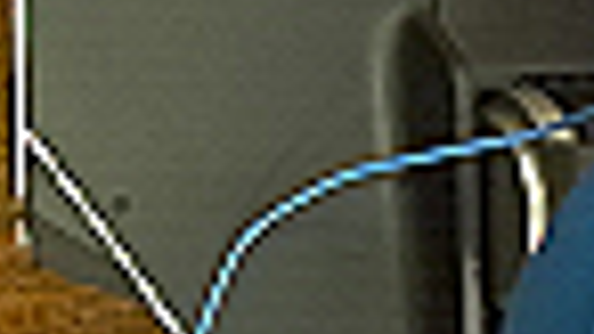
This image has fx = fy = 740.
### What's the 3D distance the spot at (93,264) to the spot at (28,4)?
roughly 139mm

### What is the depth value of the spot at (240,142)?
roughly 394mm

### distance camera the spot at (28,4)
roughly 391mm

### Is the spot at (93,264) in front of the spot at (524,142), as seen from the camera?
nope

### Camera-to-spot at (484,167) range?
roughly 362mm

### Looking at this photo, what's the depth of the spot at (240,321)?
roughly 385mm

